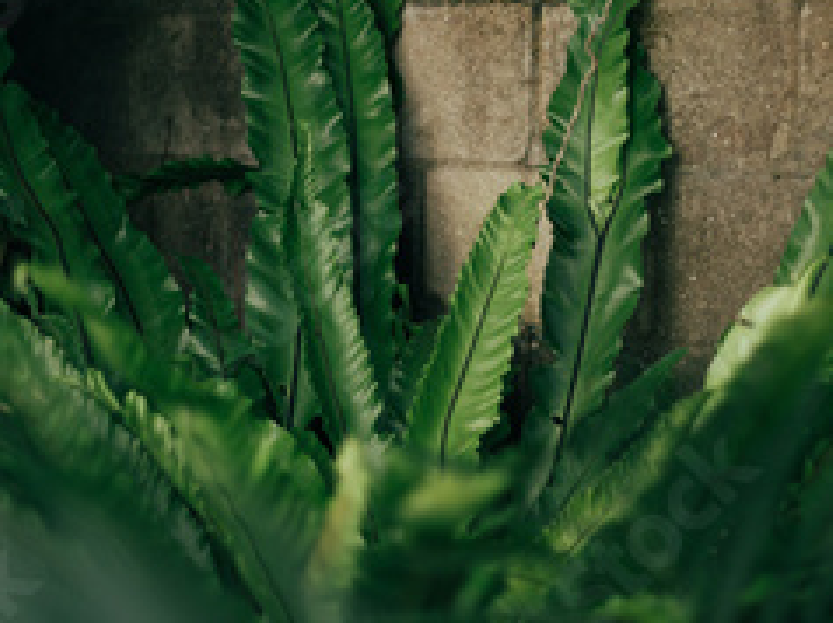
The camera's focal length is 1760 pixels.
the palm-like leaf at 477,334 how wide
~0.07 m
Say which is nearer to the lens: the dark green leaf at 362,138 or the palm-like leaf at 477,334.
the palm-like leaf
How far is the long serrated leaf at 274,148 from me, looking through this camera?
~1.98 m
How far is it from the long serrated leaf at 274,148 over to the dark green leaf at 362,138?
~0.10 m
